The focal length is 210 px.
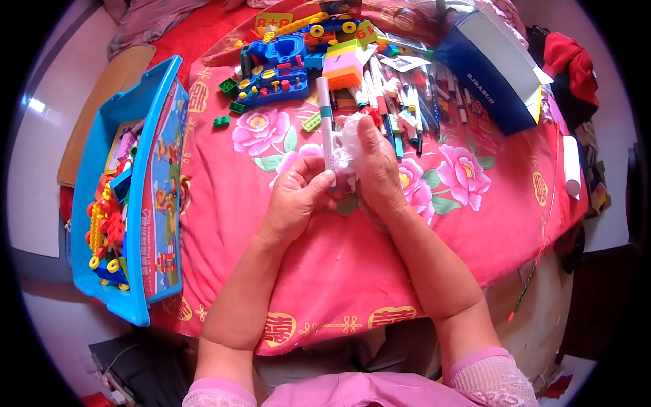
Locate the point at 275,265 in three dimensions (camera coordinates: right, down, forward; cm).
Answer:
(-6.4, 8.8, 25.2)

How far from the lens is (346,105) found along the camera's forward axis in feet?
1.09

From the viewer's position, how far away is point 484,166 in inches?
11.56

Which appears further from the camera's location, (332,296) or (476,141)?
(476,141)

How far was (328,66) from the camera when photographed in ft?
1.03

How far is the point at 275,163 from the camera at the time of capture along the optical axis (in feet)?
1.00

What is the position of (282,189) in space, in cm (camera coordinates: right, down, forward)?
(-4.9, -0.9, 23.6)

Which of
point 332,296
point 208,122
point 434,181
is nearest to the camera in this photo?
point 332,296

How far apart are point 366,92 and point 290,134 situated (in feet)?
0.48

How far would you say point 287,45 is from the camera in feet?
1.03

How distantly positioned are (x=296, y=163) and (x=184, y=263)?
25.7cm

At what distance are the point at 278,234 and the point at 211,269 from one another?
0.493ft

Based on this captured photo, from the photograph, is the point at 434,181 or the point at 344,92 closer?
the point at 434,181

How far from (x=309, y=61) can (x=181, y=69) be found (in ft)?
1.31

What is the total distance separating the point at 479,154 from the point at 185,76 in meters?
0.70

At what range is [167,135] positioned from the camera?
10.00 inches

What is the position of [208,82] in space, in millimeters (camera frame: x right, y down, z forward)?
(-243, -239, 336)

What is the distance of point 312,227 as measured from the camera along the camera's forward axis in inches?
11.27

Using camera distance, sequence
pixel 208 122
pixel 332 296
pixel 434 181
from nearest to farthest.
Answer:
pixel 332 296 → pixel 434 181 → pixel 208 122

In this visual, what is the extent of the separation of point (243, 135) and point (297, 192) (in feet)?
0.57

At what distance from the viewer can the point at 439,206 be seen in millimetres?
280

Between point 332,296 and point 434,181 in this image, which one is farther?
point 434,181

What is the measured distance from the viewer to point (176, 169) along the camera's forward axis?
0.28 m
